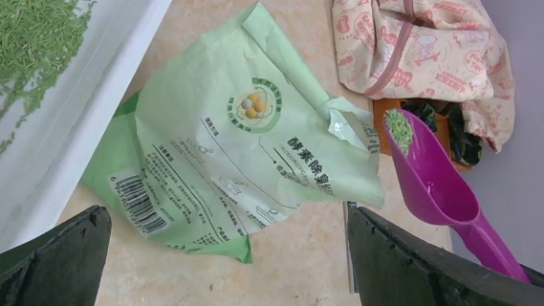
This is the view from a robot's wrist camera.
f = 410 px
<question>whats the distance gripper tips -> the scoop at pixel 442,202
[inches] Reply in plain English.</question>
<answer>The scoop at pixel 442,202 lies roughly 11.8 inches from the fingertips.</answer>
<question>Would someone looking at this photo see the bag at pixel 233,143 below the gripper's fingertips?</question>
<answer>No.</answer>
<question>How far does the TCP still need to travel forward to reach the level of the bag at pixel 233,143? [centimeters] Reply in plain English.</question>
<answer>In the pointing direction, the distance still to close between the jaws and the bag at pixel 233,143 is 15.2 centimeters.</answer>
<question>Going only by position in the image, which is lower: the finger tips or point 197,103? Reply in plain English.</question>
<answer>The finger tips are lower in the image.</answer>
